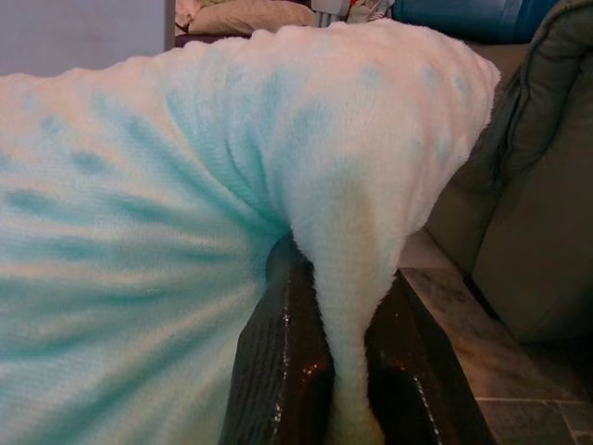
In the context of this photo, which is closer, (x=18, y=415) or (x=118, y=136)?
(x=18, y=415)

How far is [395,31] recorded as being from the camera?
0.117 m

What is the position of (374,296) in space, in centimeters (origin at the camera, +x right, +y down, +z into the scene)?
(1.3, 1.3, 6.4)

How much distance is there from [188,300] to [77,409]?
0.101ft

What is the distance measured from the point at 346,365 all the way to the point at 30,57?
0.384 metres

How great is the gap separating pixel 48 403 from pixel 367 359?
63mm

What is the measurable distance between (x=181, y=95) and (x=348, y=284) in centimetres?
7.4

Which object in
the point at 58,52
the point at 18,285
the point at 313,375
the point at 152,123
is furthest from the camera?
the point at 58,52

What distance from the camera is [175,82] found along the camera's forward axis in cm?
10.8

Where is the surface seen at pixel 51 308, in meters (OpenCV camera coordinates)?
(-0.053, 0.019, 0.081)

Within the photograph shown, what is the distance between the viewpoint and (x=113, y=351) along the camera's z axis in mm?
82

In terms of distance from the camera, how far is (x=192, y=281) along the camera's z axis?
0.312 ft

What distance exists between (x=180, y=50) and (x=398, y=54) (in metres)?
0.070

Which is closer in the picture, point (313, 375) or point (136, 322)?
point (313, 375)

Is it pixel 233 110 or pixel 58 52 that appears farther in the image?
pixel 58 52

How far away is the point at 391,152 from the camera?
2.66 inches

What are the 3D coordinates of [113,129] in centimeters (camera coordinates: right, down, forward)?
(-4.9, -2.4, 10.1)

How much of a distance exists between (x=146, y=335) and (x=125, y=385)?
0.011 m

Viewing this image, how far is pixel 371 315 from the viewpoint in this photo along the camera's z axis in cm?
6.3

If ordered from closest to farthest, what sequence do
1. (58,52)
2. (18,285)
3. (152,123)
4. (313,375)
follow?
1. (313,375)
2. (18,285)
3. (152,123)
4. (58,52)

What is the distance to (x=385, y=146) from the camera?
0.067 m

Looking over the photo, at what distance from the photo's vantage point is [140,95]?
108 millimetres

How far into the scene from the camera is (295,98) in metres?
0.079
